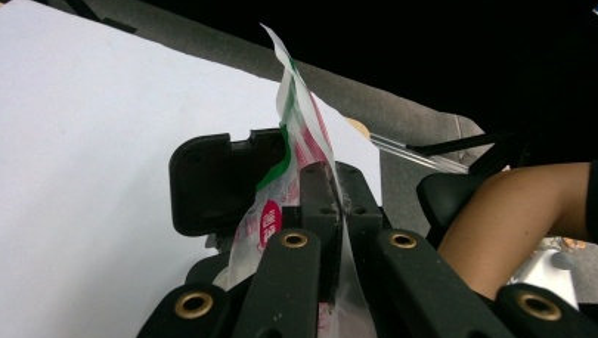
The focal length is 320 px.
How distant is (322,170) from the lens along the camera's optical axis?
0.12 meters

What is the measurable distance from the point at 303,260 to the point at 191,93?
1.226 feet

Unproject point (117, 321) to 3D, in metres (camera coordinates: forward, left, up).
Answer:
(0.240, 0.137, -0.114)

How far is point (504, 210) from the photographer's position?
34.8cm

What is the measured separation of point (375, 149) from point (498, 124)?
117.0 cm

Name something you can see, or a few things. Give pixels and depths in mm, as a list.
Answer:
- bare knee (520, 213): 346 mm

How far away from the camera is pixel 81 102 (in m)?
0.34

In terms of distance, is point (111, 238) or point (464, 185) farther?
point (464, 185)

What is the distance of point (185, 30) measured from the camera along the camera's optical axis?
4.637 feet

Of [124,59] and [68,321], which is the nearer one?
[68,321]

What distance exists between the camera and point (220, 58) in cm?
138.5

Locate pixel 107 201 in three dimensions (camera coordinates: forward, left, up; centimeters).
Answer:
(29.0, 17.4, -2.9)

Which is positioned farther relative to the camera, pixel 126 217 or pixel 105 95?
pixel 105 95

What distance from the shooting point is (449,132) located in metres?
1.61

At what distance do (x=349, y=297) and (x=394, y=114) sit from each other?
159.0cm

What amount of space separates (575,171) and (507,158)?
1056 millimetres

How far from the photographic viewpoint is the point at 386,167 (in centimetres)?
133.2

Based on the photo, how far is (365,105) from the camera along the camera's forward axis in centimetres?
153.7
